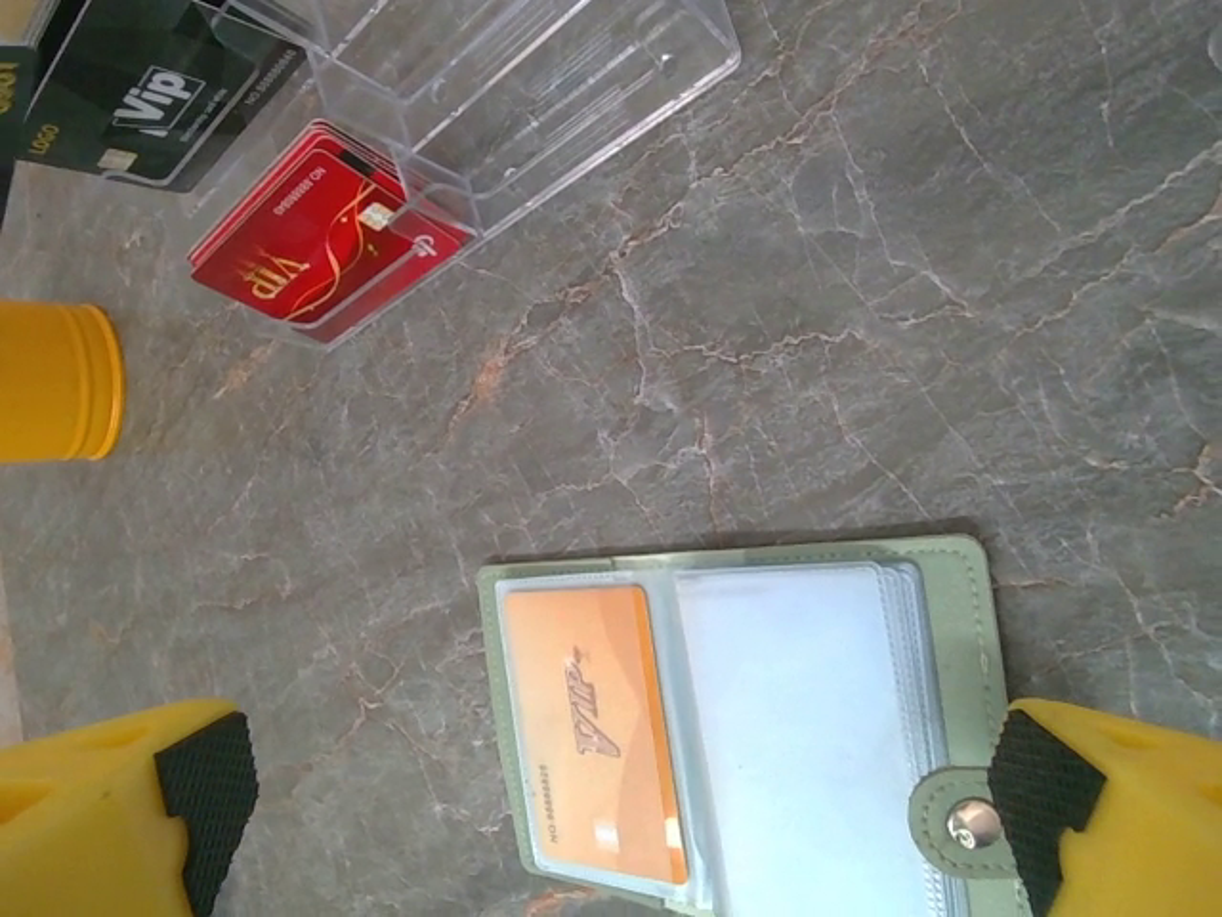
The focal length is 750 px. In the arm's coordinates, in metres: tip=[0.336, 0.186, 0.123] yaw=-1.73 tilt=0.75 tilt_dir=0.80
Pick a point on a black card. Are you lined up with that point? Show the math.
Black card: at (155, 85)
Spot straight below the gripper: (886, 583)
Error right in the image ≈ -0.188 m
Error up in the image ≈ 0.136 m
Image right, in the arm's axes = (cos(yaw), sin(yaw)) = (cos(-1.73), sin(-1.73)) = (-0.159, -0.987)
Image up, in the arm's axes = (-sin(yaw), cos(yaw)) = (0.987, -0.159)
Move = error right * image right + error up * image up = -0.188 * (-0.159, -0.987) + 0.136 * (0.987, -0.159) = (0.164, 0.164) m
New position = tip + move = (0.336, 0.186) + (0.164, 0.164) = (0.500, 0.350) m
Distance to move = sqrt(0.164^2 + 0.164^2) = 0.232 m
Lined up (within 0.02 m)? 0.232 >= 0.02, so no
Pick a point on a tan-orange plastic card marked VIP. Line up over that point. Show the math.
Tan-orange plastic card marked VIP: at (596, 749)
Spot straight below the gripper: (886, 583)
Error right in the image ≈ -0.083 m
Error up in the image ≈ -0.061 m
Image right, in the arm's axes = (cos(yaw), sin(yaw)) = (cos(-1.73), sin(-1.73)) = (-0.159, -0.987)
Image up, in the arm's axes = (-sin(yaw), cos(yaw)) = (0.987, -0.159)
Move = error right * image right + error up * image up = -0.083 * (-0.159, -0.987) + (-0.061) * (0.987, -0.159) = (-0.047, 0.092) m
New position = tip + move = (0.336, 0.186) + (-0.047, 0.092) = (0.289, 0.278) m
Distance to move = sqrt((-0.047)^2 + 0.092^2) = 0.103 m
Lined up already (within 0.02 m)? 0.103 >= 0.02, so no
